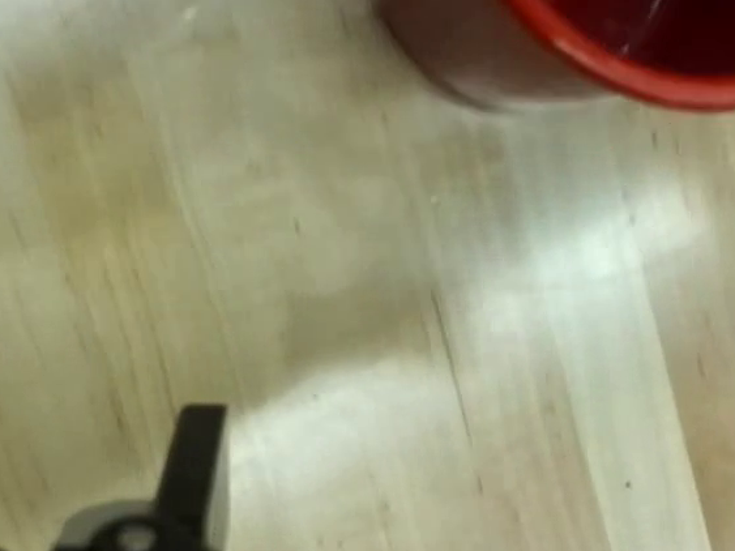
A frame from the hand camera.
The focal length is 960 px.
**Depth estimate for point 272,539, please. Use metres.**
Approx. 0.231 m.

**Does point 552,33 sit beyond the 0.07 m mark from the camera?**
Yes.

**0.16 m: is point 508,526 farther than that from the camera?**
Yes.

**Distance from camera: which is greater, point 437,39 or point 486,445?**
Point 486,445.

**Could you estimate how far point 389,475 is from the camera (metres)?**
Approx. 0.236 m.

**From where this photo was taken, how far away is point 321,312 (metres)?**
Approx. 0.229 m.

